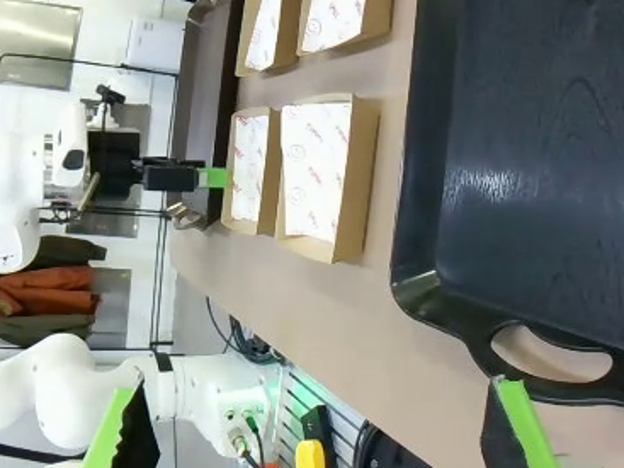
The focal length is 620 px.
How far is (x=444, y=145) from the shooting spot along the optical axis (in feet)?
1.381

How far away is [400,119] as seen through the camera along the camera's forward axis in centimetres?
48.6

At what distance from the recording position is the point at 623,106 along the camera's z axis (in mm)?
287

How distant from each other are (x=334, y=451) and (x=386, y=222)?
464 mm

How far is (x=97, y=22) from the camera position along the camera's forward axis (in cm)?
372.4

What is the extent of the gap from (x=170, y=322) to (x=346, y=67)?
3886 millimetres

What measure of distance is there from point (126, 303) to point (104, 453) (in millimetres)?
4226

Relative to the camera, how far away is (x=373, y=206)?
0.517 metres

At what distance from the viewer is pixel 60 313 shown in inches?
150.82

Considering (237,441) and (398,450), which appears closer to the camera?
(398,450)

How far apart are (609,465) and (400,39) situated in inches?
14.21

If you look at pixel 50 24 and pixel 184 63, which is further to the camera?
pixel 50 24

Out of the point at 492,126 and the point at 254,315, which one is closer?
the point at 492,126

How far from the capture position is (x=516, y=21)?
1.178 ft

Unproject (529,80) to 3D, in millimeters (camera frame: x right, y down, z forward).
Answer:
(132, -92, 349)

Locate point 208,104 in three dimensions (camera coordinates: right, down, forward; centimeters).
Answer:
(-16.0, -20.0, 93.2)

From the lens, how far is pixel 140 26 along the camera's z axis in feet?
12.506
